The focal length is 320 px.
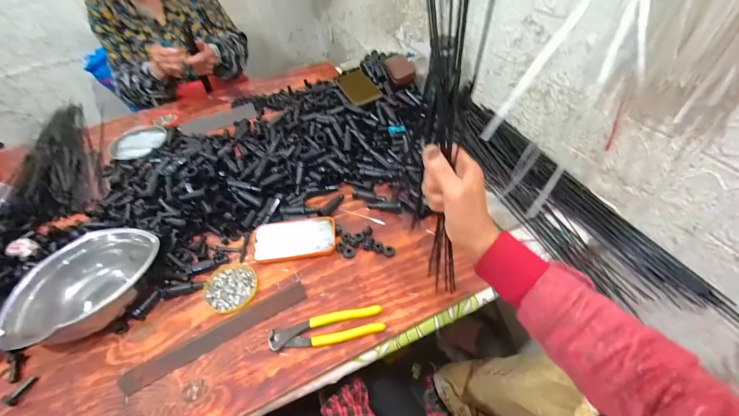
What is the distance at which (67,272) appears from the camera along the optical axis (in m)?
0.523

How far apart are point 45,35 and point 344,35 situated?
4.302 feet

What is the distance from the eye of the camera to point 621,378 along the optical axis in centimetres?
27.9

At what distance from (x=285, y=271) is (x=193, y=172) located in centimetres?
29.2

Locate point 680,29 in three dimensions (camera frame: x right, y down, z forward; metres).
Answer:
(0.332, -0.191, 0.338)

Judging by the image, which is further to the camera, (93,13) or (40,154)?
(93,13)

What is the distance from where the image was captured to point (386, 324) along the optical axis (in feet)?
1.518

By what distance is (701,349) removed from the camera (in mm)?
536

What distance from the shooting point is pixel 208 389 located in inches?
16.96

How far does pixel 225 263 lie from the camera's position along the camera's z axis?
560mm

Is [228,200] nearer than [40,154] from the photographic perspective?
Yes

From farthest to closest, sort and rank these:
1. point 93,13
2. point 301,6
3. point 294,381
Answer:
point 301,6
point 93,13
point 294,381

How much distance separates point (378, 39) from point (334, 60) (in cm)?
69.8

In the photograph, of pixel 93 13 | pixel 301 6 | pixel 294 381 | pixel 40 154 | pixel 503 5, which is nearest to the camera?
pixel 294 381

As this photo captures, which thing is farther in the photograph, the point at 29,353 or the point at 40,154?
the point at 40,154

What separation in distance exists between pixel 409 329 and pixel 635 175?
0.451m

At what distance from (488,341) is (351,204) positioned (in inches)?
30.10

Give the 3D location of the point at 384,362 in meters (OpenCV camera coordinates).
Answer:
(0.052, 0.547, 1.118)

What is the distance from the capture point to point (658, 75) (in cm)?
37.2

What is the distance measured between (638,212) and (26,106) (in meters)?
2.322

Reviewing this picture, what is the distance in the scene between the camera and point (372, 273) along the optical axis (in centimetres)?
53.4

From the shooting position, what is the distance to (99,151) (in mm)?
852

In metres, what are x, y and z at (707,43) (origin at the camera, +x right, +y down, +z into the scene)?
(0.356, -0.173, 0.333)
